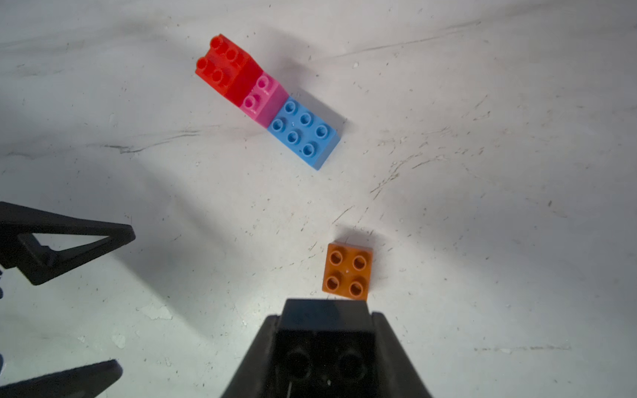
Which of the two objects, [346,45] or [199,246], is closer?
[346,45]

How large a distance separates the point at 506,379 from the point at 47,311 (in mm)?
411

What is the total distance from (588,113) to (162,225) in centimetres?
34.5

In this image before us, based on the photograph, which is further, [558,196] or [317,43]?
[317,43]

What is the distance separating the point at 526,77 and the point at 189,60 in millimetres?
292

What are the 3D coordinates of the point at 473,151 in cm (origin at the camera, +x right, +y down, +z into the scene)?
(11.3, -3.2, 17.9)

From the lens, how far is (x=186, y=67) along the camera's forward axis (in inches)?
9.79

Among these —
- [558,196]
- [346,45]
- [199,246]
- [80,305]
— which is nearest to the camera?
[558,196]

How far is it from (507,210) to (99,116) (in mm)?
394

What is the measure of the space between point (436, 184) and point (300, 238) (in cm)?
11.1

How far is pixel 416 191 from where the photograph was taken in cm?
18.6

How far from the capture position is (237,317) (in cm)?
21.4

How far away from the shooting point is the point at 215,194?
0.749 feet

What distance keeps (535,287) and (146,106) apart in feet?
1.187

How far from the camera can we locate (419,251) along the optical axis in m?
0.183

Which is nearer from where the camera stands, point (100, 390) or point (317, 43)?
point (100, 390)

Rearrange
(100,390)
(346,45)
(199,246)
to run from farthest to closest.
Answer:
(199,246) → (346,45) → (100,390)

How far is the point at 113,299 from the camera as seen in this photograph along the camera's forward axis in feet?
0.810

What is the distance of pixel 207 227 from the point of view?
228 mm

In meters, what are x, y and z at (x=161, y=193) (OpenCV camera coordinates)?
(-0.151, -0.005, 0.244)

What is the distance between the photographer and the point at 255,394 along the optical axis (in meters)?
0.065

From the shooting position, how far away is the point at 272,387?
82mm

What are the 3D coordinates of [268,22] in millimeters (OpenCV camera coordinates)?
(-47, -155, 229)
